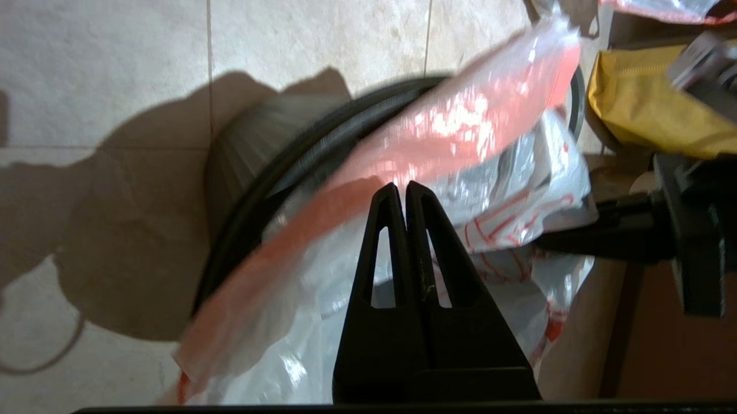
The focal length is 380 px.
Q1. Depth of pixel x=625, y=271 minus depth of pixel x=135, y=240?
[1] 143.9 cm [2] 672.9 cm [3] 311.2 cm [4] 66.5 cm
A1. [4]

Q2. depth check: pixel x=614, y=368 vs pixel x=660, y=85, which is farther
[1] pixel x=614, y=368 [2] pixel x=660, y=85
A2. [1]

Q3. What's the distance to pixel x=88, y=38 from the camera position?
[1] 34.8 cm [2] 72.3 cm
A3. [1]

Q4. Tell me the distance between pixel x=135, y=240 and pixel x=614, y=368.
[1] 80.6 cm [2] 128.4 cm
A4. [2]

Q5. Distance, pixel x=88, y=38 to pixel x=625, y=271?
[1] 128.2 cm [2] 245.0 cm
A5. [1]

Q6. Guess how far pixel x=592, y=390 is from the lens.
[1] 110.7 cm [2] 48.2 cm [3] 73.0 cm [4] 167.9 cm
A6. [1]

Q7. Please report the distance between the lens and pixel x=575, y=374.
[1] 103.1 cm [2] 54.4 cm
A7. [1]

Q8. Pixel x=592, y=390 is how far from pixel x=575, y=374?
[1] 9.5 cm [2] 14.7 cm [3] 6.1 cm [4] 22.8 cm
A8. [2]

